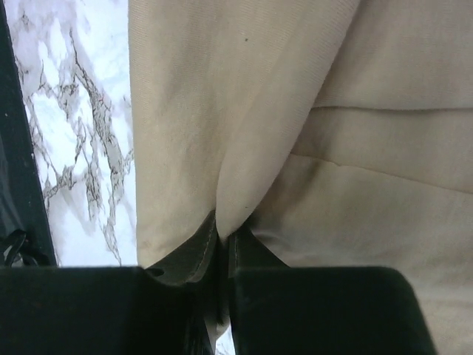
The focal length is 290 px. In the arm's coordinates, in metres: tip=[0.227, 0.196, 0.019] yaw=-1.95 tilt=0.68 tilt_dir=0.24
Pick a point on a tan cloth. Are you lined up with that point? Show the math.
Tan cloth: at (370, 163)
Where the gripper would land if it went straight down: (234, 210)
Gap right in the picture ~ 0.063 m
Gap up in the picture ~ 0.034 m
Picture right, in the arm's axes = (cos(yaw), sin(yaw)) = (cos(-1.95), sin(-1.95)) = (-0.370, -0.929)
Picture up, in the arm's axes = (-sin(yaw), cos(yaw)) = (0.929, -0.370)
Move = gap right * picture right + gap up * picture up = 0.063 * (-0.370, -0.929) + 0.034 * (0.929, -0.370) = (0.008, -0.071) m
New position = tip + move = (0.227, 0.196) + (0.008, -0.071) = (0.235, 0.125) m
Distance to move = sqrt(0.008**2 + (-0.071)**2) = 0.071 m
Lined up (within 0.02 m)? 0.071 >= 0.02, so no
